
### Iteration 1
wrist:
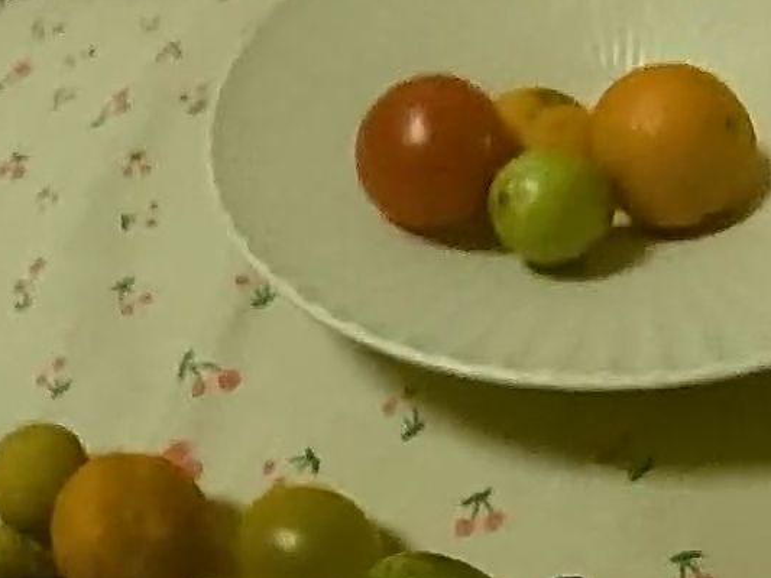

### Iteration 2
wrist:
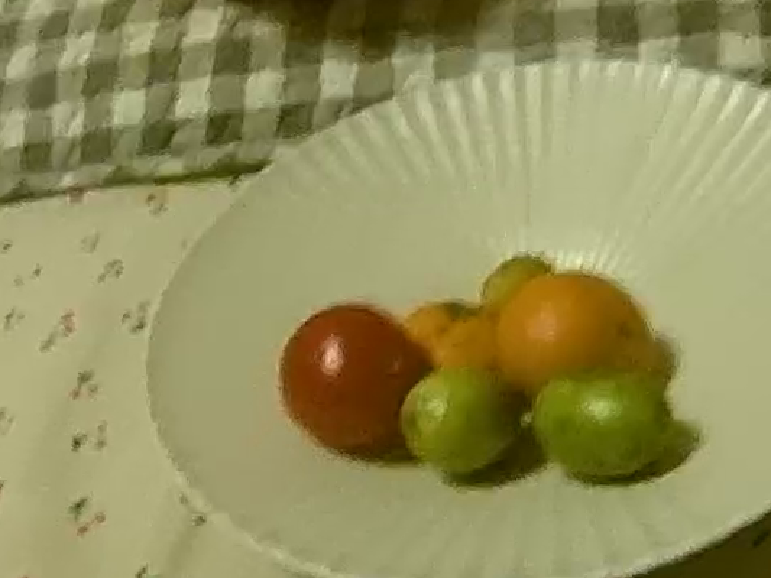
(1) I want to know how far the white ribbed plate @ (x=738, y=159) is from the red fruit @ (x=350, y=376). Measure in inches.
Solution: 6
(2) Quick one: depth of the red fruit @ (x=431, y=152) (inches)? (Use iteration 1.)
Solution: 10
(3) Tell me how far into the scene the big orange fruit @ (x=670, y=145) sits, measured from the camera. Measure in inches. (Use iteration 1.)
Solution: 10
